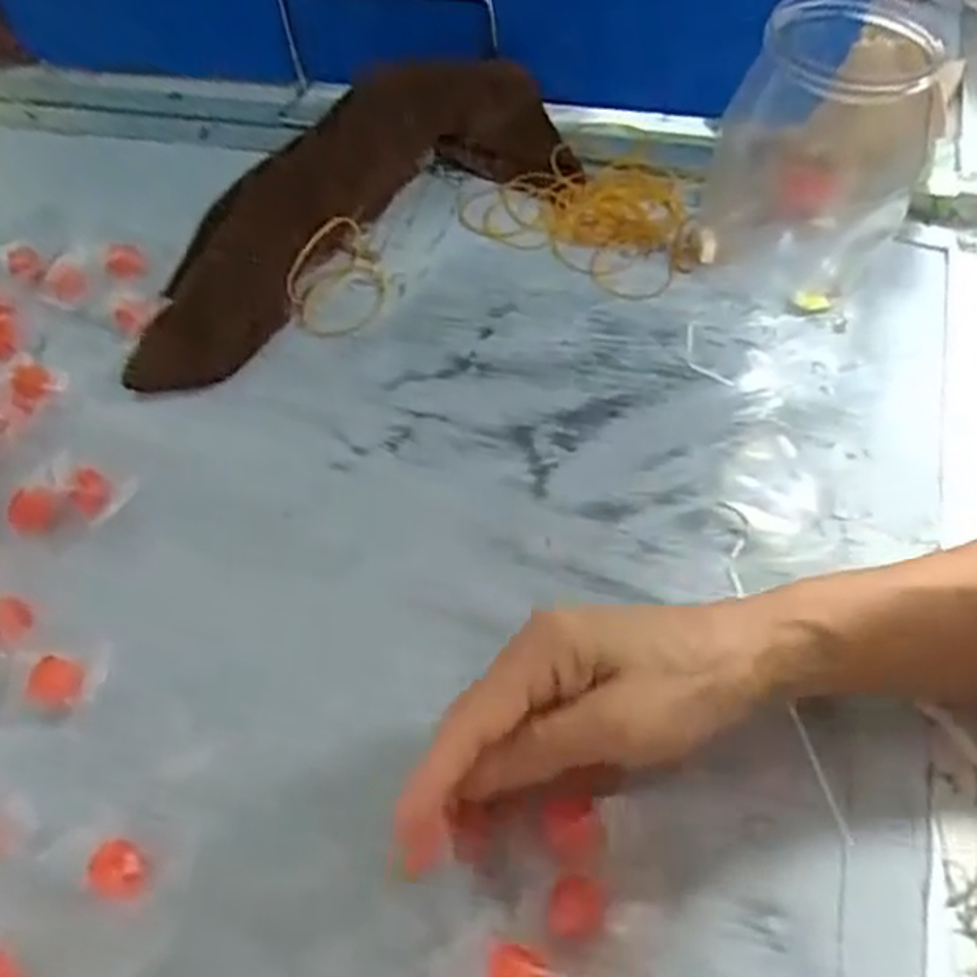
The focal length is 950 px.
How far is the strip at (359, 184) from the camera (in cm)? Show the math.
Edge pixels: (121, 377), (553, 122)
Real size ≈ 29.7 cm
Size in the image = √((553 − 121)² + (377 − 122)²) = 502 px
Depth = focal length × real size / size in the image = 950 × 29.7 / 502 = 56.2 cm
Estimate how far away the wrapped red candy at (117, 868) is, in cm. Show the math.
Edge pixels: (86, 868), (148, 867)
Real size ≈ 2.3 cm
Size in the image = √((148 − 86)² + (868 − 867)²) = 62 px
Depth = focal length × real size / size in the image = 950 × 2.3 / 62 = 35.2 cm
